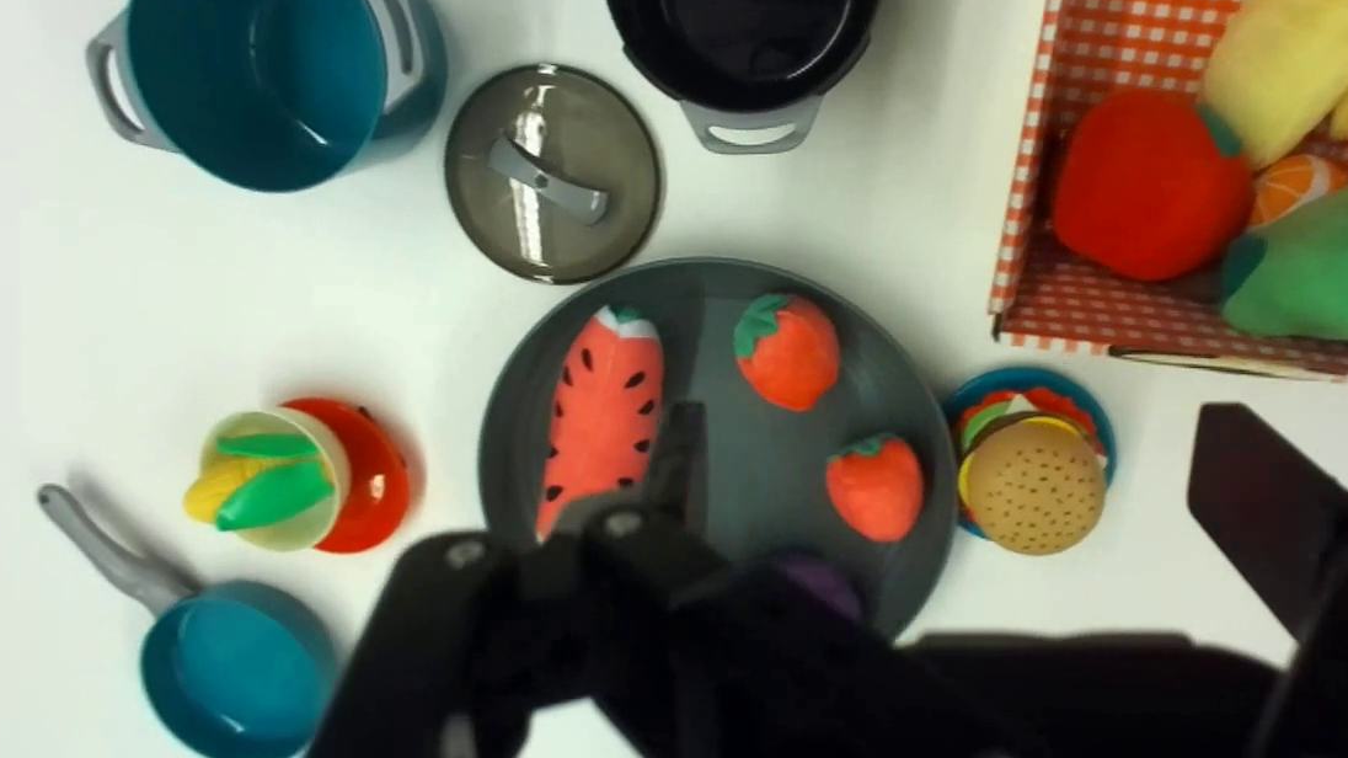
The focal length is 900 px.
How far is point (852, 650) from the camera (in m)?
0.09
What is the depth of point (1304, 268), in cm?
34.3
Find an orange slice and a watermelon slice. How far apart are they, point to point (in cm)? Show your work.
Orange slice: at (1293, 186), depth: about 38.5 cm
Watermelon slice: at (604, 402), depth: about 42.7 cm
Offset in the image plane: about 31.7 cm
Depth offset = 42.7 - 38.5 = 4.2 cm
Straight-line distance = sqrt(offset in the image plane^2 + depth offset^2) = sqrt(31.7^2 + 4.2^2) = 32.0 cm
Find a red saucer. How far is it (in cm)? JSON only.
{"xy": [381, 476], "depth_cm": 50.2}
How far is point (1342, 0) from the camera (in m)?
0.35
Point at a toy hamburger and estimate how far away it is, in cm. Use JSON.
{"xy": [1037, 486], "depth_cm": 41.5}
